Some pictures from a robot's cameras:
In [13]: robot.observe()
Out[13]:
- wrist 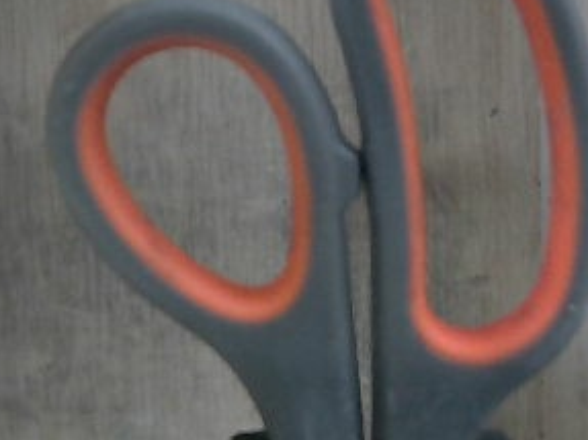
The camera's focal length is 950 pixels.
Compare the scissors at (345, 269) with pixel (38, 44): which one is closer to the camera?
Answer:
the scissors at (345, 269)
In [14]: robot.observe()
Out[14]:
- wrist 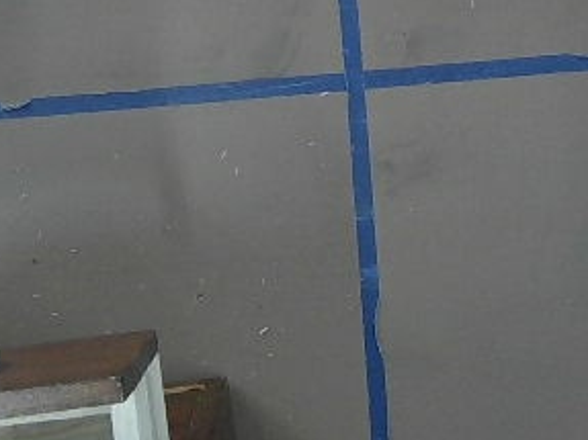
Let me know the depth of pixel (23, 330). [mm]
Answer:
523 millimetres
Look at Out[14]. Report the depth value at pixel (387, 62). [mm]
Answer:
504 millimetres
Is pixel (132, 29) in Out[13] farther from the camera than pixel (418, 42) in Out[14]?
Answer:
no
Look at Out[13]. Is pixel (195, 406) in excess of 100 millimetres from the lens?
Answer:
yes
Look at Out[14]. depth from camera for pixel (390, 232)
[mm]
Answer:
516 millimetres
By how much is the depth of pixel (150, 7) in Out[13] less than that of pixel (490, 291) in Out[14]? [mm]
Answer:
385 millimetres
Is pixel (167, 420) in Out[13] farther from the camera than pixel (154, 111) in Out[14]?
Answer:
no
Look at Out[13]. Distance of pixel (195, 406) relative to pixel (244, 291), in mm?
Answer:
98 millimetres
